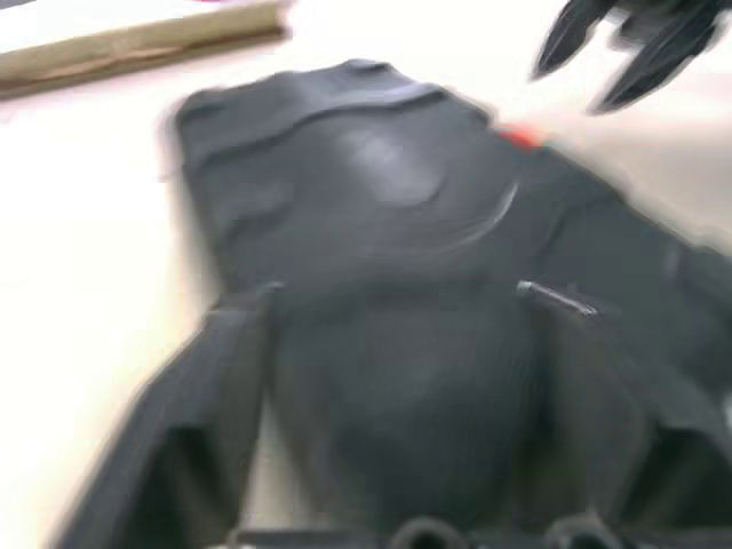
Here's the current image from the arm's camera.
depth at pixel column 413, row 222: 15 cm
pixel column 33, row 308 z distance from camera: 20 cm
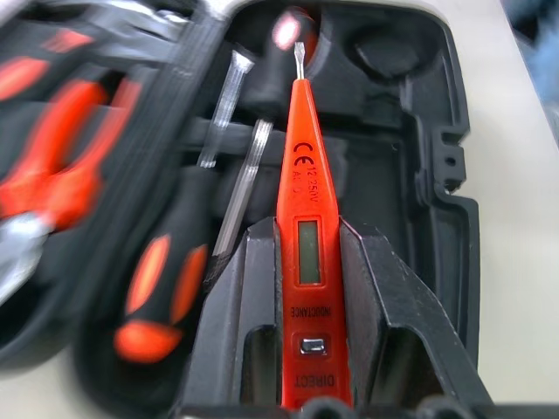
depth at pixel column 126, row 83: 20 cm
pixel column 77, row 215 z distance from camera: 15 cm
